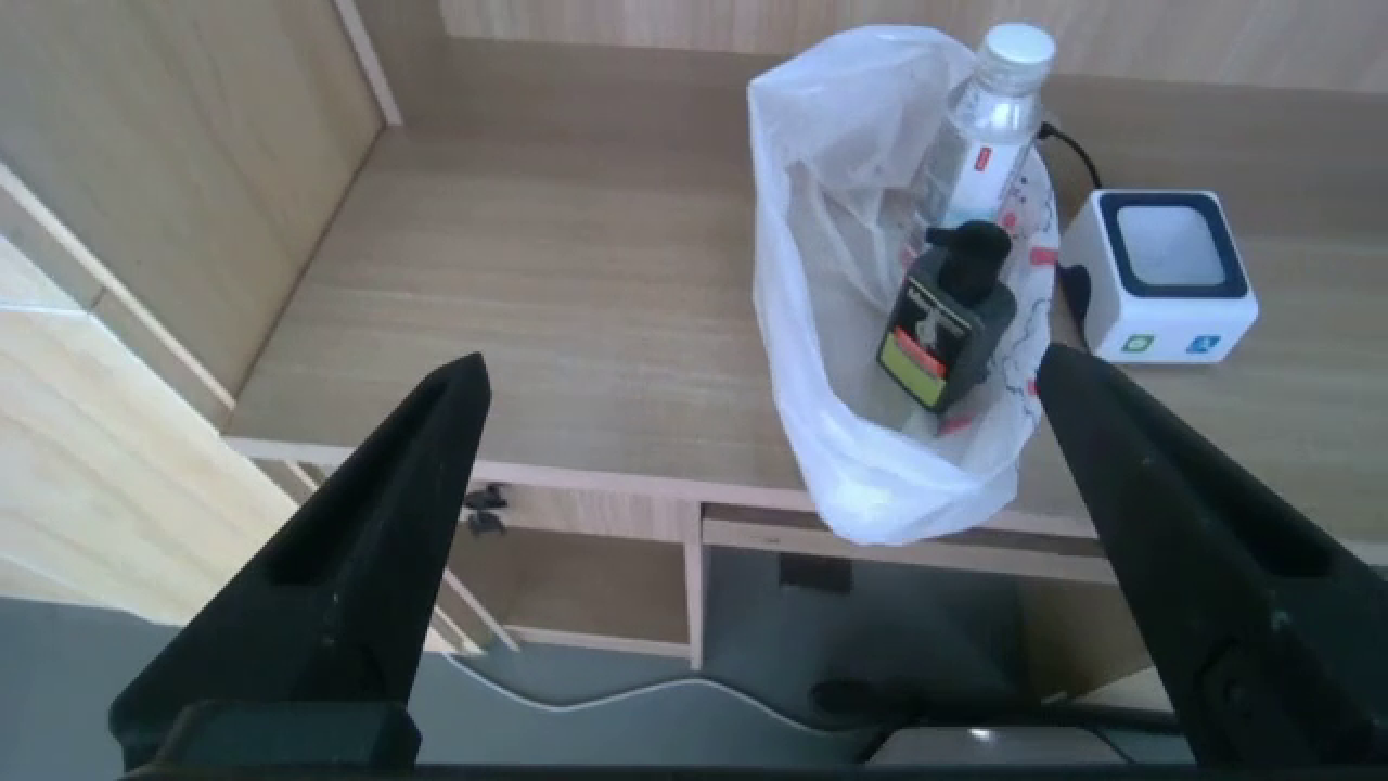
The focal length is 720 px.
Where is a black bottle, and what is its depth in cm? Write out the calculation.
Position in the image: (957, 306)
Edge pixels: (904, 289), (999, 335)
Apparent size = sqrt((999 - 904)^2 + (335 - 289)^2) = 106 px
Actual size: about 6.1 cm
Distance = focal length * actual size / apparent size = 720 * 6.1 / 106 = 41.4 cm
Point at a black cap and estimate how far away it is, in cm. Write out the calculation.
Position in the image: (977, 246)
Edge pixels: (965, 222), (979, 303)
Apparent size = sqrt((979 - 965)^2 + (303 - 222)^2) = 82 px
Actual size: about 4.7 cm
Distance = focal length * actual size / apparent size = 720 * 4.7 / 82 = 41.3 cm
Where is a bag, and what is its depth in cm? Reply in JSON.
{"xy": [907, 474], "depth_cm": 37.0}
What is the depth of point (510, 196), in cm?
58.8
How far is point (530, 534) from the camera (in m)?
1.030
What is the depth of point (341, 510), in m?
0.094
